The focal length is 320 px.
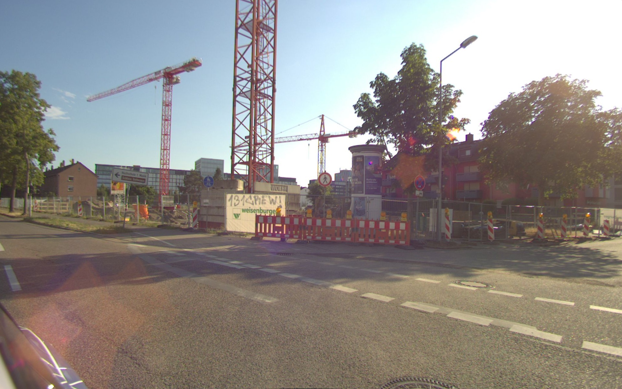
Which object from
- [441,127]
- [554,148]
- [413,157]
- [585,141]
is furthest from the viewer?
[585,141]

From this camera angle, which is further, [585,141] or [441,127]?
[585,141]

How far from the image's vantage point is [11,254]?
883cm

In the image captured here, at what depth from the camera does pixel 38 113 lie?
1564 inches

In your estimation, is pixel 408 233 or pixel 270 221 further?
pixel 408 233

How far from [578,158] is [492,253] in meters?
13.0

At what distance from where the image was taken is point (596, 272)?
815cm

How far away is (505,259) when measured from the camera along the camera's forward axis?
9834 millimetres

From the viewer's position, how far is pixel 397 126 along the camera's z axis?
45.9 ft

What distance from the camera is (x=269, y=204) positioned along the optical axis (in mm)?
14424

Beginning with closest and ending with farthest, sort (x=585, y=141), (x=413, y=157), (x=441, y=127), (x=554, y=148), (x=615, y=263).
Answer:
(x=615, y=263), (x=441, y=127), (x=413, y=157), (x=554, y=148), (x=585, y=141)

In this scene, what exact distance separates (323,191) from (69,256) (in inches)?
1980

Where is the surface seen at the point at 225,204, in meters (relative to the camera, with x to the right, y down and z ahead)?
(-4.72, 0.63, 18.86)

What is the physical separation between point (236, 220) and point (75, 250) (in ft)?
21.6

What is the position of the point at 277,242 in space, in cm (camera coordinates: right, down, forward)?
(-118, 194, 1321)

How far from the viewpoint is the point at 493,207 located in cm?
3987

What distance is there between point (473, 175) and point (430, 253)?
150 ft

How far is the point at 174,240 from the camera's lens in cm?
1312

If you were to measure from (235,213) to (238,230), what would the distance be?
791 mm

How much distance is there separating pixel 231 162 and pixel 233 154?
522 millimetres

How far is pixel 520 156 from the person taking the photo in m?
20.2

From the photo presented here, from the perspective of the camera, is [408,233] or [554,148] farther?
[554,148]

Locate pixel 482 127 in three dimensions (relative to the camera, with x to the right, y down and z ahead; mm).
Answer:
(12934, -4700, 23717)
